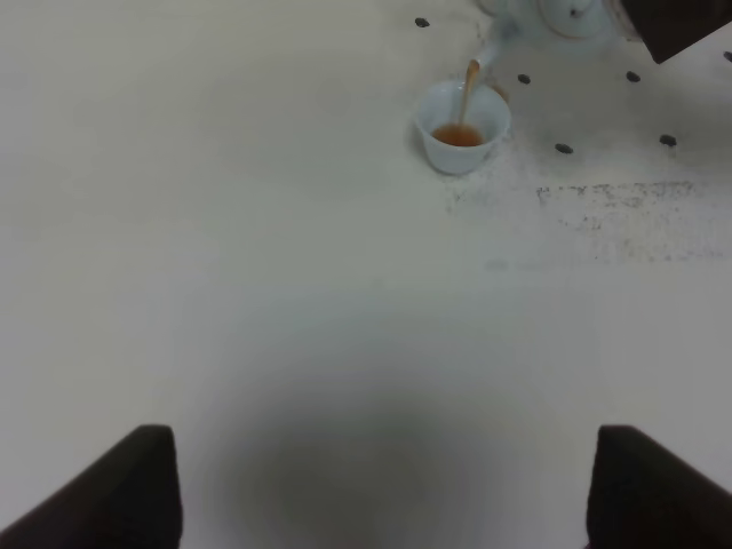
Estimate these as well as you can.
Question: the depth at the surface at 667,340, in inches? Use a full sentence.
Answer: The camera is separated from the surface at 667,340 by 15.1 in.

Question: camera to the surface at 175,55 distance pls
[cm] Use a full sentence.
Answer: Relative to the camera, the surface at 175,55 sits at a depth of 50.6 cm.

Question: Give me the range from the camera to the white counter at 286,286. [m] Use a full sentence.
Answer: The range from the camera to the white counter at 286,286 is 0.401 m.

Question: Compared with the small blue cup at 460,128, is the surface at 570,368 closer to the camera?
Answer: yes

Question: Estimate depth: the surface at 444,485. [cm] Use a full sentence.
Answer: The camera sees the surface at 444,485 at a depth of 34.1 cm.

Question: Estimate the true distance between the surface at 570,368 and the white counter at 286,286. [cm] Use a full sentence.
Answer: Measured in 3D, the distance from the surface at 570,368 to the white counter at 286,286 is 16.3 cm.

